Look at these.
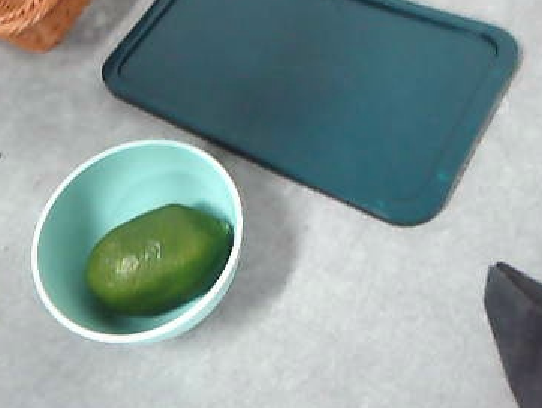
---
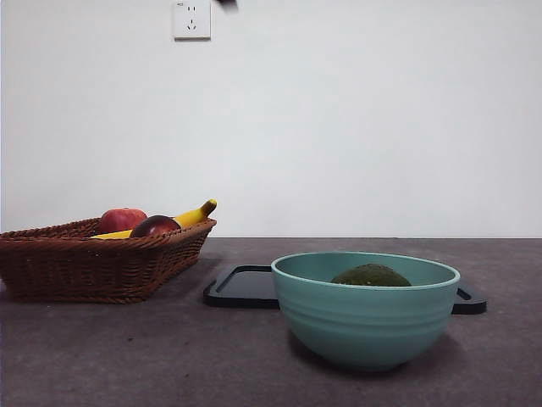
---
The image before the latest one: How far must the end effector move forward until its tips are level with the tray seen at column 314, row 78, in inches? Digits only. 14
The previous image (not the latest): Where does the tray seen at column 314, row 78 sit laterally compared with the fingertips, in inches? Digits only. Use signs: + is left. -2
